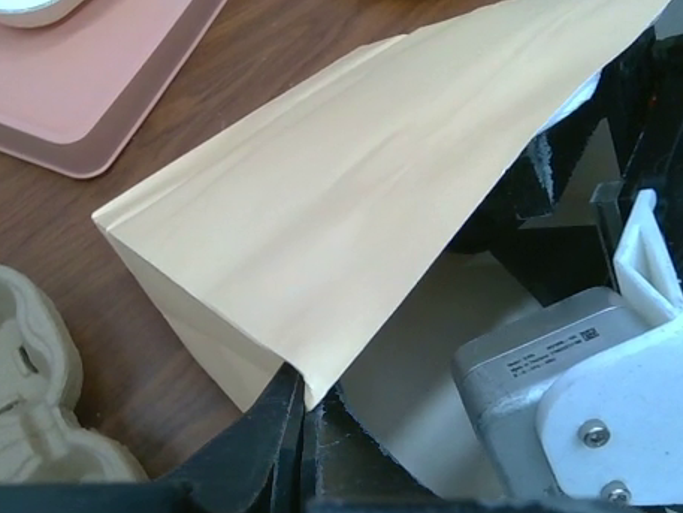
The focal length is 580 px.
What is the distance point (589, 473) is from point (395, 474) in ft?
0.190

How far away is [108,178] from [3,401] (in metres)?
0.168

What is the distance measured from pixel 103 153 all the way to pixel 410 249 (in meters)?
0.343

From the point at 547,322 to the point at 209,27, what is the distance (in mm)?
435

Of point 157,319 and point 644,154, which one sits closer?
point 644,154

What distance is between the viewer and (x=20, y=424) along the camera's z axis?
0.973 ft

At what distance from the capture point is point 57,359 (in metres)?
0.310

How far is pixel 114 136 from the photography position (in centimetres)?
41.9

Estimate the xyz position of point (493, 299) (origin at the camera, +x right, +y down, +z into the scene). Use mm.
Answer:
(102, 29, 389)

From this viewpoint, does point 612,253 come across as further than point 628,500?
Yes

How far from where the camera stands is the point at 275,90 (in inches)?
18.24

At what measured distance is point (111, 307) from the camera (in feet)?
1.276

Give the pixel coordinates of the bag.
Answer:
(363, 198)

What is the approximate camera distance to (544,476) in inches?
4.73

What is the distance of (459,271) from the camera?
391 mm

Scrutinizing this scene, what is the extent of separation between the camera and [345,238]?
5.91 inches

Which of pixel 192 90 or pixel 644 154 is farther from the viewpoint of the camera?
pixel 192 90

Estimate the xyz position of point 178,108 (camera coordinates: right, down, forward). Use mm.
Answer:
(-125, -113, 450)
